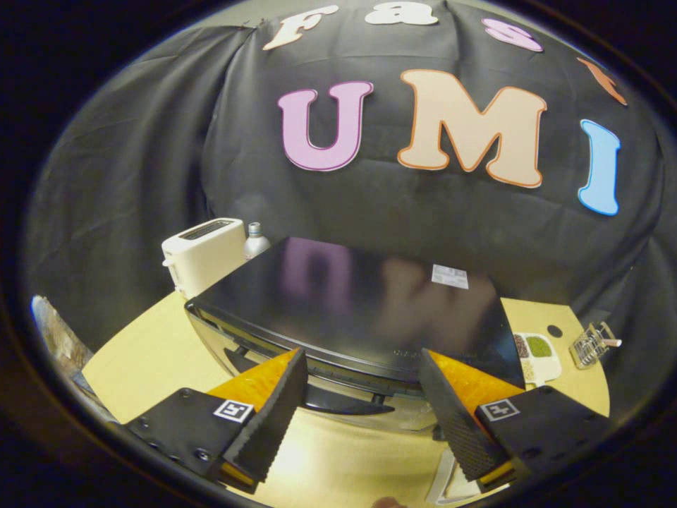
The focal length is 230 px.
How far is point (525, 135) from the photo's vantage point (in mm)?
328

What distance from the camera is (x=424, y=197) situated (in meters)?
0.518

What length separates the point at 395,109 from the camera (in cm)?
43.7

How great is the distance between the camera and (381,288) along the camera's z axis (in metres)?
0.242

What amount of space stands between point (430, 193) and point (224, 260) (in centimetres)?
52.9

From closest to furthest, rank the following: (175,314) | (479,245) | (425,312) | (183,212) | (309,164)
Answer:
1. (425,312)
2. (175,314)
3. (479,245)
4. (309,164)
5. (183,212)

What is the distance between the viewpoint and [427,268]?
28.1cm

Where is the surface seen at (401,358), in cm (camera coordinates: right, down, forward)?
(4.6, 9.1, 15.4)

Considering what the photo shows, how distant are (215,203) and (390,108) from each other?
0.730m

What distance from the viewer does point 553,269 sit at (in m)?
0.429

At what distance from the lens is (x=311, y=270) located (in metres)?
0.275

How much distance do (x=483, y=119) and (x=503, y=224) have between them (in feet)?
0.987

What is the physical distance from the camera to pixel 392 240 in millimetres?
607

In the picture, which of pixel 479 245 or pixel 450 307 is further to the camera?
pixel 479 245

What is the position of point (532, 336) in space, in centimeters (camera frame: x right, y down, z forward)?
(41.2, 20.3, 33.6)

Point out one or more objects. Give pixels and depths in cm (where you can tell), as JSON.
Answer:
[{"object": "pale tabletop", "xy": [146, 352]}, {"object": "small bottle", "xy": [256, 240], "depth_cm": 46.5}, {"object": "white pop-up toaster", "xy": [203, 254], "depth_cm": 45.2}, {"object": "small wire rack", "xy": [592, 344]}, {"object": "toaster oven", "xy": [357, 303], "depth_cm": 21.9}]

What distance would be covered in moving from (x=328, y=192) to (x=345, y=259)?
37.8 cm

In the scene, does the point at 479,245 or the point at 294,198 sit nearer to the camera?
the point at 479,245
